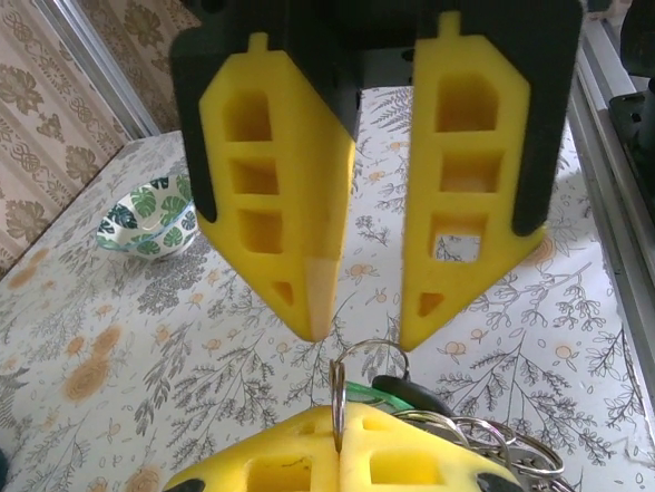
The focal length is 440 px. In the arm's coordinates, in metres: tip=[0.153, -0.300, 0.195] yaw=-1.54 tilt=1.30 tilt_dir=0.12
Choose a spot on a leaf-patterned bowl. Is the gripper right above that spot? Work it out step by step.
Leaf-patterned bowl: at (162, 234)
Spot straight below the gripper: below the image
Offset right in the image: about -0.221 m
Offset up in the image: about 0.301 m
Image right, in the arm's axes = (cos(yaw), sin(yaw)) = (cos(-1.54), sin(-1.54)) = (0.031, -1.000)
Image up, in the arm's axes = (-sin(yaw), cos(yaw)) = (1.000, 0.031)
Move = offset right * image right + offset up * image up = -0.221 * (0.031, -1.000) + 0.301 * (1.000, 0.031) = (0.294, 0.230) m
New position = tip + move = (0.153, -0.300) + (0.294, 0.230) = (0.447, -0.070) m
Distance to move = sqrt(0.294^2 + 0.230^2) = 0.373 m
Lined up (within 0.02 m)? 0.373 >= 0.02, so no
